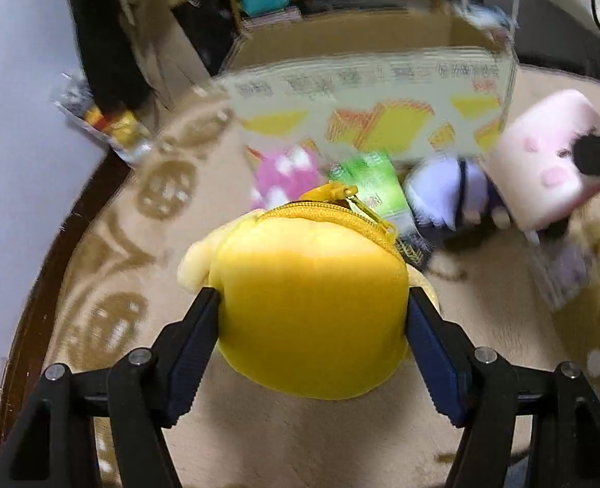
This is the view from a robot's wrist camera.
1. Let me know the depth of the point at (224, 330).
113 millimetres
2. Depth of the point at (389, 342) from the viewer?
109 millimetres
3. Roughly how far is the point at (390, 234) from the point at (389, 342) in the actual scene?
41 millimetres
